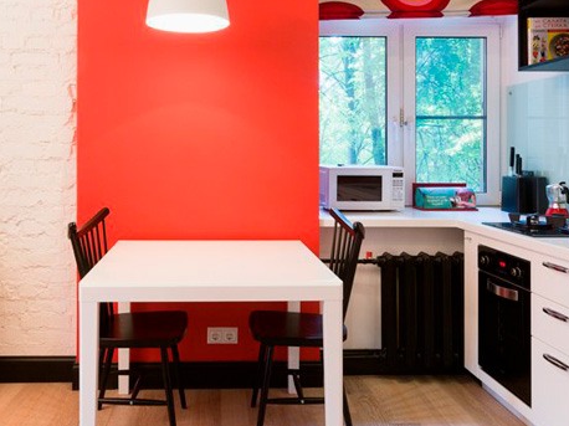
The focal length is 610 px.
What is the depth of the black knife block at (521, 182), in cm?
315.8
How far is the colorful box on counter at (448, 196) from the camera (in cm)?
340.8
